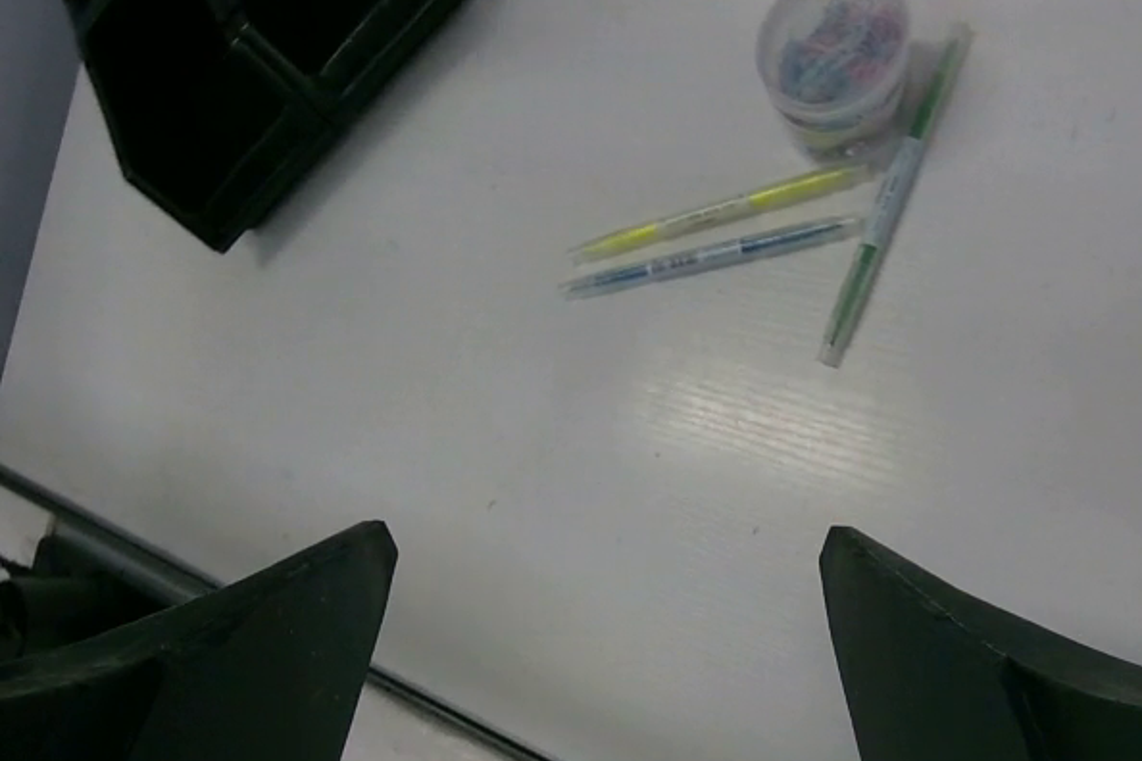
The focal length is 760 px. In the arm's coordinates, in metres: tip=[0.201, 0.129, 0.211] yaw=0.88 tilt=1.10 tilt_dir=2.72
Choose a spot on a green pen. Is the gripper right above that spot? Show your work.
Green pen: at (889, 200)
Going straight down, the gripper lands at: (836, 557)
Gap right in the picture ≈ 0.031 m
Gap up in the picture ≈ 0.150 m
Picture right, in the arm's axes = (cos(yaw), sin(yaw)) = (cos(0.88), sin(0.88)) = (0.637, 0.771)
Picture up, in the arm's axes = (-sin(yaw), cos(yaw)) = (-0.771, 0.637)
Move = gap right × picture right + gap up × picture up = 0.031 × (0.637, 0.771) + 0.150 × (-0.771, 0.637) = (-0.096, 0.119) m
Goal = tip + move = (0.201, 0.129) + (-0.096, 0.119) = (0.105, 0.248) m
Distance to move = √((-0.096)² + 0.119²) = 0.153 m
Lined up (within 0.02 m)? 0.153 ≥ 0.02, so no
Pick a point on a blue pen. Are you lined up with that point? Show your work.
Blue pen: at (712, 256)
Going straight down, the gripper lands at: (836, 557)
Gap right in the picture ≈ -0.051 m
Gap up in the picture ≈ 0.141 m
Picture right, in the arm's axes = (cos(yaw), sin(yaw)) = (cos(0.88), sin(0.88)) = (0.637, 0.771)
Picture up, in the arm's axes = (-sin(yaw), cos(yaw)) = (-0.771, 0.637)
Move = gap right × picture right + gap up × picture up = -0.051 × (0.637, 0.771) + 0.141 × (-0.771, 0.637) = (-0.141, 0.050) m
Goal = tip + move = (0.201, 0.129) + (-0.141, 0.050) = (0.060, 0.179) m
Distance to move = √((-0.141)² + 0.050²) = 0.150 m
Lined up (within 0.02 m)? 0.150 ≥ 0.02, so no
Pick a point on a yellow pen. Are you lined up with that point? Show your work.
Yellow pen: at (721, 210)
Going straight down, the gripper lands at: (836, 557)
Gap right in the picture ≈ -0.046 m
Gap up in the picture ≈ 0.162 m
Picture right, in the arm's axes = (cos(yaw), sin(yaw)) = (cos(0.88), sin(0.88)) = (0.637, 0.771)
Picture up, in the arm's axes = (-sin(yaw), cos(yaw)) = (-0.771, 0.637)
Move = gap right × picture right + gap up × picture up = -0.046 × (0.637, 0.771) + 0.162 × (-0.771, 0.637) = (-0.154, 0.068) m
Goal = tip + move = (0.201, 0.129) + (-0.154, 0.068) = (0.047, 0.197) m
Distance to move = √((-0.154)² + 0.068²) = 0.168 m
Lined up (within 0.02 m)? 0.168 ≥ 0.02, so no
